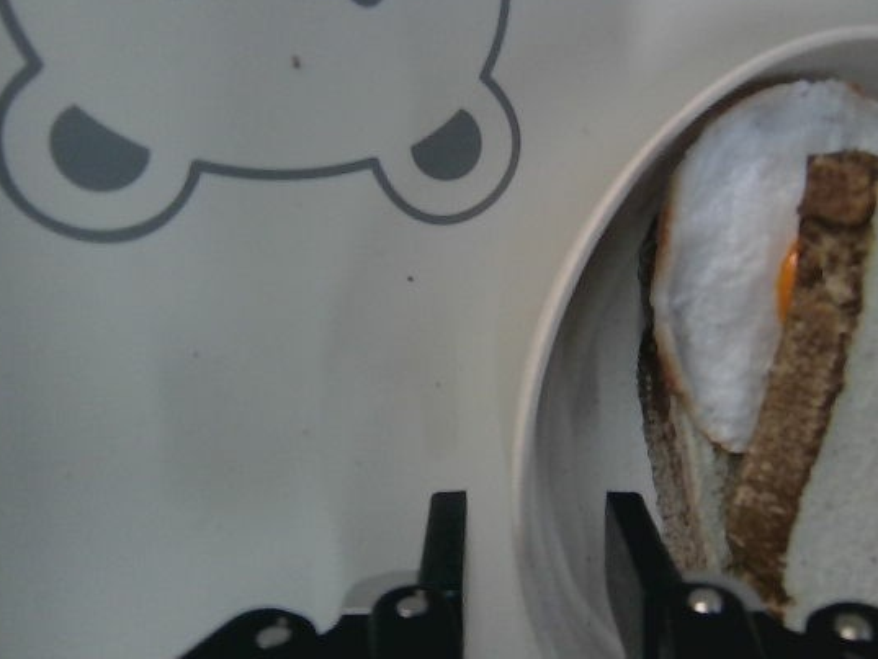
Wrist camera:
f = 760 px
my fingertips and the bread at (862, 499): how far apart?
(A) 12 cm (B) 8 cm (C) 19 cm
(B)
